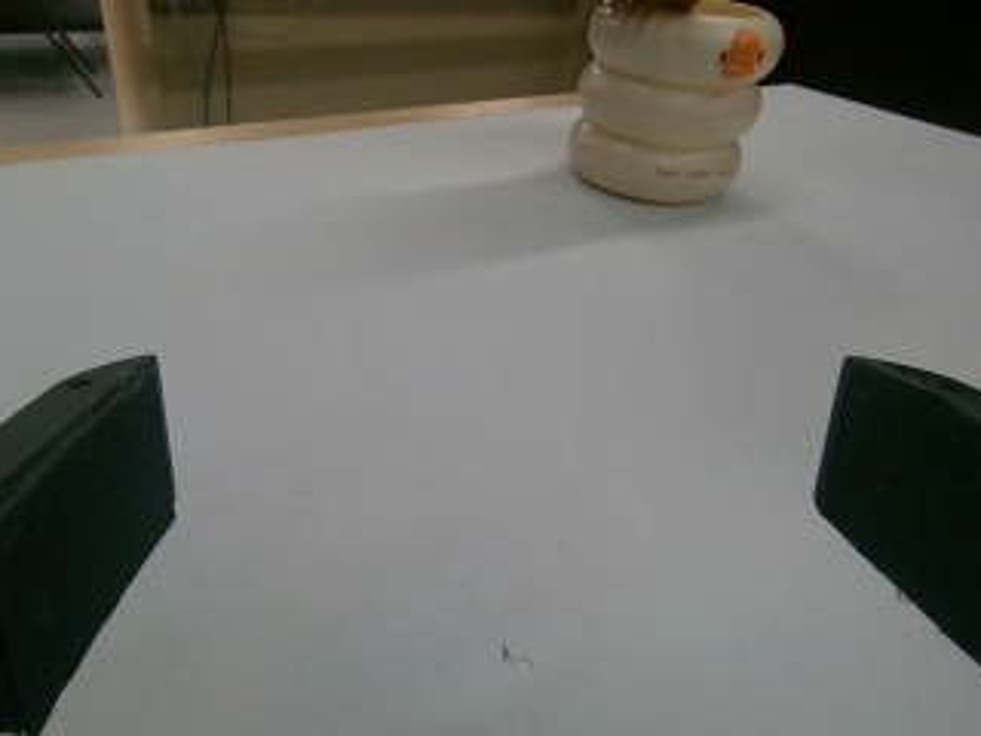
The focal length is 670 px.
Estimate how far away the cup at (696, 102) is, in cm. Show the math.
Actual size: about 9.9 cm
Edges: (581, 80), (759, 115)
Size in the image = sqrt((759 - 581)^2 + (115 - 80)^2) = 181 px
Depth = focal length * actual size / size in the image = 670 * 9.9 / 181 = 36.6 cm
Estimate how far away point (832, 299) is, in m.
0.31
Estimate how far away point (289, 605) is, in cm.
16.0
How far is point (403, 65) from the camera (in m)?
1.66
